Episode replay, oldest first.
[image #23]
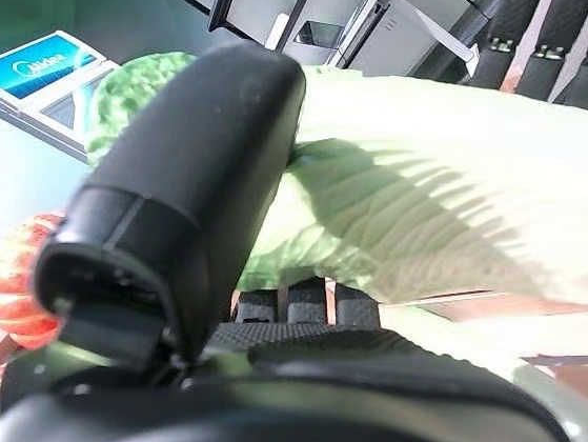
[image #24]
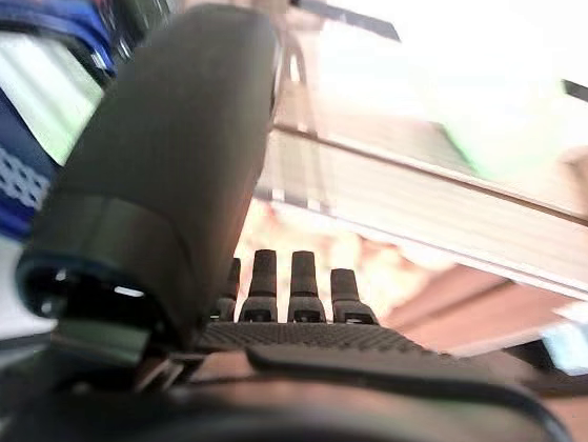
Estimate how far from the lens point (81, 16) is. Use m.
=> 0.261 metres
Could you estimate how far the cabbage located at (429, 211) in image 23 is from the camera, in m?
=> 0.112 metres
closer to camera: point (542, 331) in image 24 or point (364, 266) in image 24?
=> point (542, 331) in image 24
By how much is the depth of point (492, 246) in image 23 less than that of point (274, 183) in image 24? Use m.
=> 0.134 metres
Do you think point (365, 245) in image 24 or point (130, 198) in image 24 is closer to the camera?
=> point (130, 198) in image 24
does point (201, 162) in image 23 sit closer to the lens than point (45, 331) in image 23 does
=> yes
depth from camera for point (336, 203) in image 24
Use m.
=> 0.247 metres
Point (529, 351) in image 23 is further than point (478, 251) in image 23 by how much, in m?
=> 0.324 metres
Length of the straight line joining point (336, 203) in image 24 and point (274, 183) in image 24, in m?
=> 0.050 metres
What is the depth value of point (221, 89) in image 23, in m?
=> 0.071 metres
